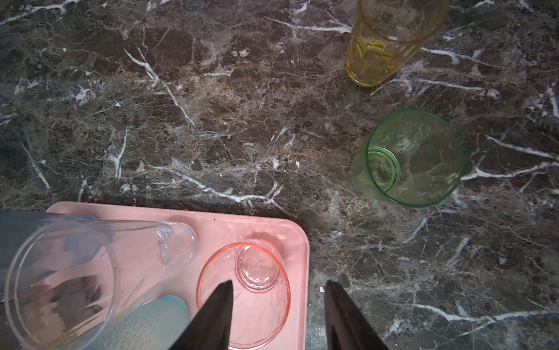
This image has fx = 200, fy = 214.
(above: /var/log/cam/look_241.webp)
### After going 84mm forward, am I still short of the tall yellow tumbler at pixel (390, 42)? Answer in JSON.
{"answer": true}

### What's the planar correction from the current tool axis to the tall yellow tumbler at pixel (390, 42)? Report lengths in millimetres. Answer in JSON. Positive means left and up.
{"left_mm": -112, "up_mm": 114}

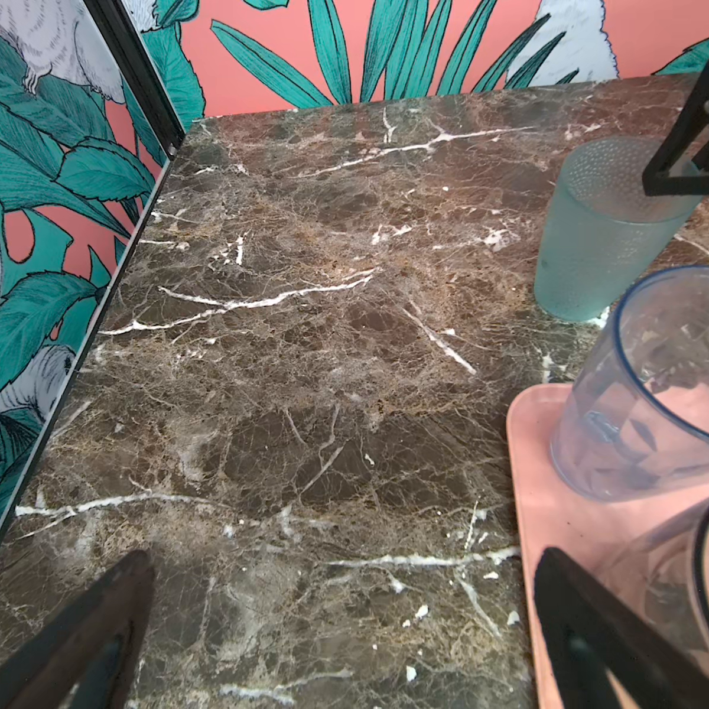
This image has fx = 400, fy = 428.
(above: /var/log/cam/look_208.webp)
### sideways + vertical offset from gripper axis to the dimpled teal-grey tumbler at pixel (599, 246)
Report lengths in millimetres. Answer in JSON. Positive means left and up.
{"left_mm": -172, "up_mm": 24}

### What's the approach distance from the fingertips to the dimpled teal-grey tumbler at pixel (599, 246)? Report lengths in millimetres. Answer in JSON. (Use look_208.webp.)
{"answer_mm": 192}

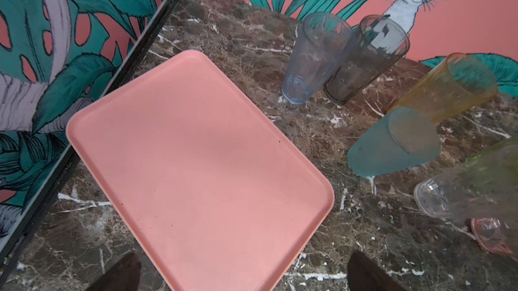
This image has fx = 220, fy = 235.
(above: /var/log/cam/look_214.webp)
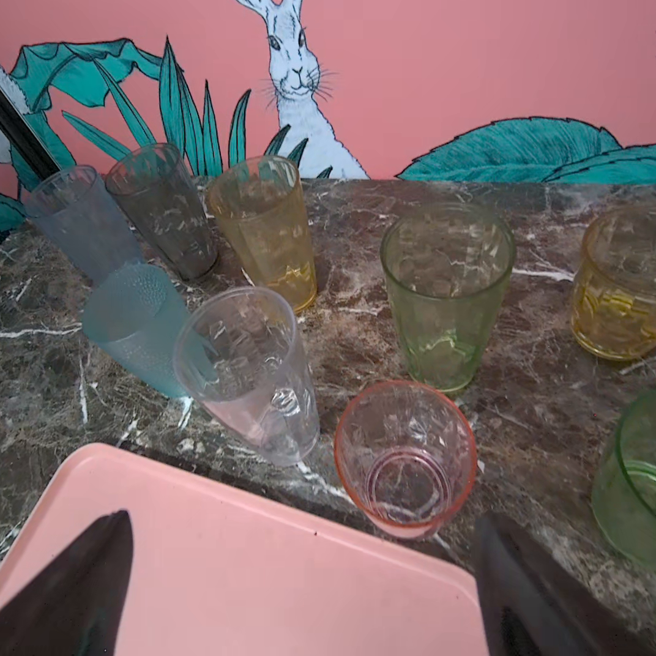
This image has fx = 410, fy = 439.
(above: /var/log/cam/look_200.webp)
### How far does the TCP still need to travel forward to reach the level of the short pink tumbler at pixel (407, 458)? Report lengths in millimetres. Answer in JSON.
{"answer_mm": 178}

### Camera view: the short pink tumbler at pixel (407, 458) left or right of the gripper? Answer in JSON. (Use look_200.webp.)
{"answer": "right"}

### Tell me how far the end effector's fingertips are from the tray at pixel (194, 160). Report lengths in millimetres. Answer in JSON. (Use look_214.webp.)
{"answer_mm": 277}

